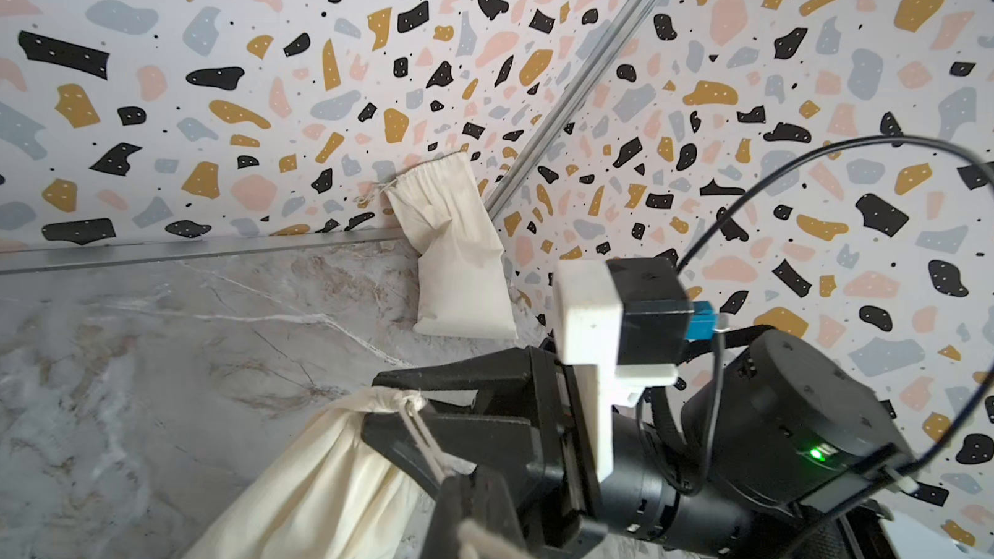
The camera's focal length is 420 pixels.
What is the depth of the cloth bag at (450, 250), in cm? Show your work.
Physical size ≈ 27.2 cm
Opposite edges: (431, 161), (469, 337)
Size in the image = √((469 − 431)² + (337 − 161)²) = 180 px
Depth = focal length × physical size / size in the image = 420 × 27.2 / 180 = 63.5 cm
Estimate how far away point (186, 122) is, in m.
0.421
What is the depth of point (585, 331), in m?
0.142
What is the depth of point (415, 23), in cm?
49.0
